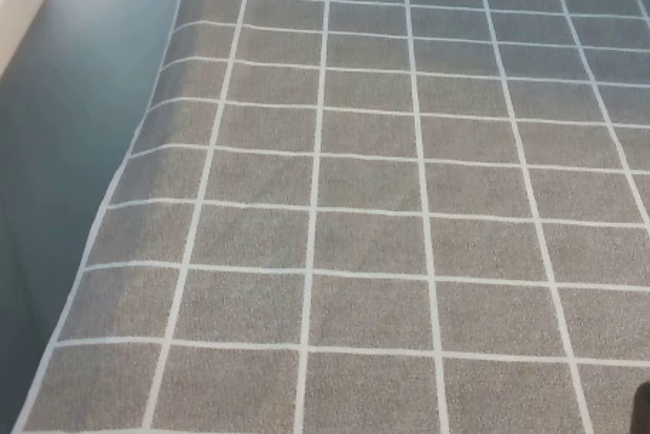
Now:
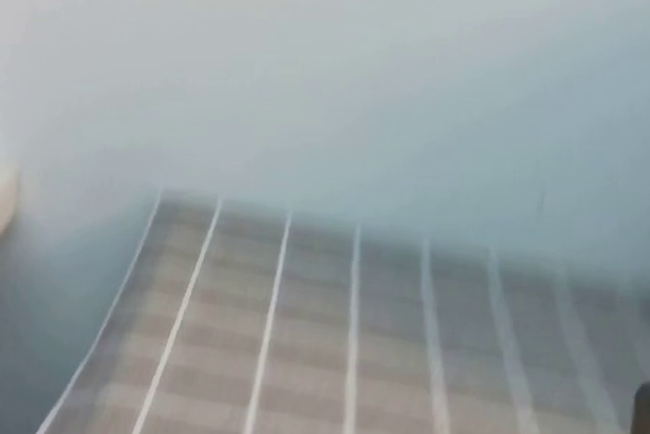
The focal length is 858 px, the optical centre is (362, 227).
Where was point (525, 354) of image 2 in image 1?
[598, 72]
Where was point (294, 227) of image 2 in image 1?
out of view
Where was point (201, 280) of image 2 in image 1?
[246, 37]
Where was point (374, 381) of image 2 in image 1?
[438, 118]
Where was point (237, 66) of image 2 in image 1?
out of view
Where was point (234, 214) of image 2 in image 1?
out of view
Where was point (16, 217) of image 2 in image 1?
[50, 0]
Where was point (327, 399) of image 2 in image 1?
[390, 140]
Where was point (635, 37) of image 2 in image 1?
out of view
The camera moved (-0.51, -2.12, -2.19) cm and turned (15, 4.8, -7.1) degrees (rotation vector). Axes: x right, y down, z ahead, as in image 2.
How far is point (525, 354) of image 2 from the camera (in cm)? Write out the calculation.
In image 1: (598, 72)
Lens distortion: small
Corrected for the turn = (598, 72) rotated by (-15, -4.8, 7.1) degrees = (523, 324)
Shift in y = 324 − 354 = -30 px
Pixels from centre = 324 − 227 = 97 px
Depth = (focal length × move down − pixels from centre × move ahead) / shift = (858 × (-2.12) − 97 × (-2.19)) / (-30) = (-1818.96 − (-212.43)) / (-30) = -1606.53 / (-30) = 53.6 cm
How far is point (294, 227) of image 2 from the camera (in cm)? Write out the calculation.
In image 1: out of view, so can't triangulate
Estimated depth ≈ 62.7 cm
